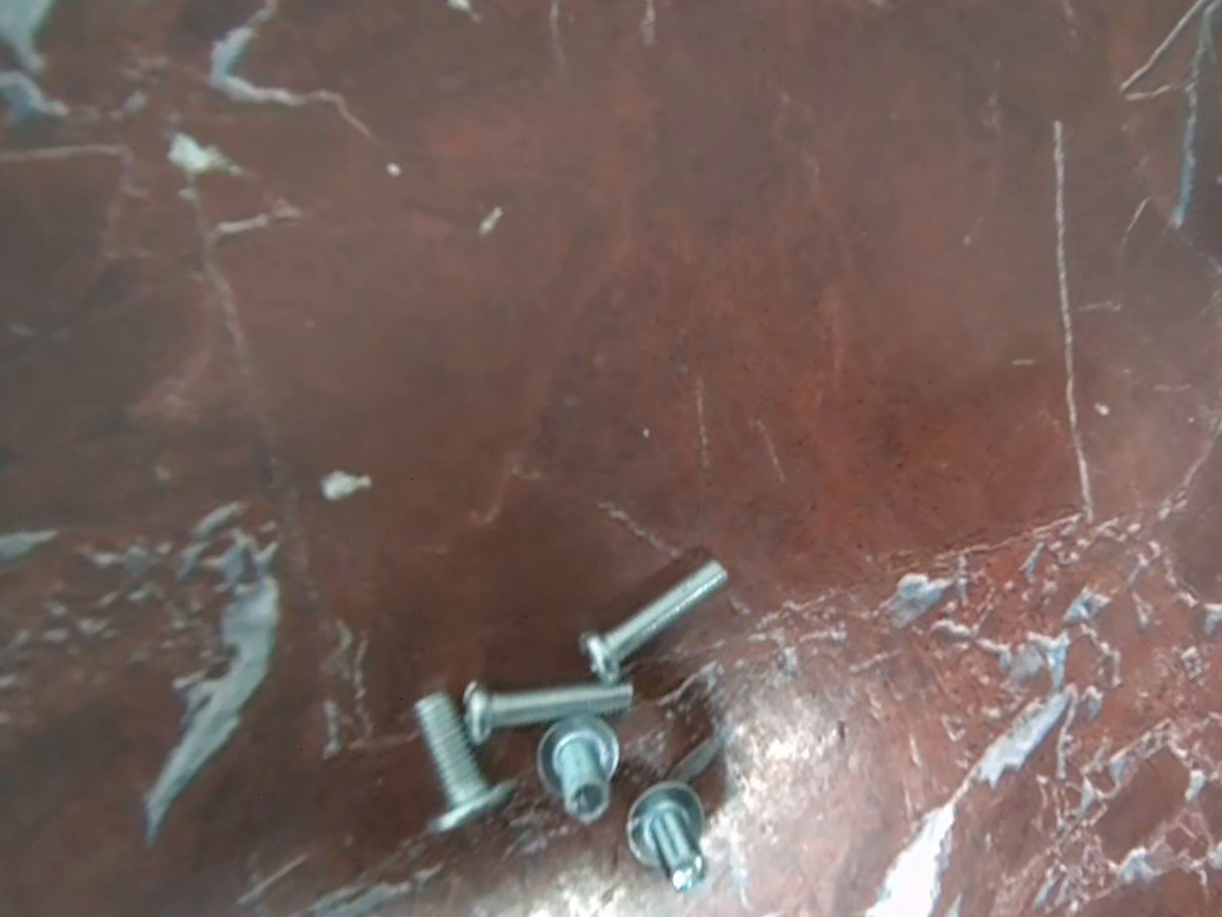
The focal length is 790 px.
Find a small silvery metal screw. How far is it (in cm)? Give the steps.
Pixel: (612, 644)
Endpoints: (589, 663), (725, 583)
Apparent size = sqrt((725 - 589)^2 + (663 - 583)^2) = 158 px
Actual size ≈ 2.2 cm
Distance = focal length * actual size / apparent size = 790 * 2.2 / 158 = 11.0 cm
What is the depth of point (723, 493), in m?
0.117
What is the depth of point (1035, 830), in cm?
13.9
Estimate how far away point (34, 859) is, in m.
0.098
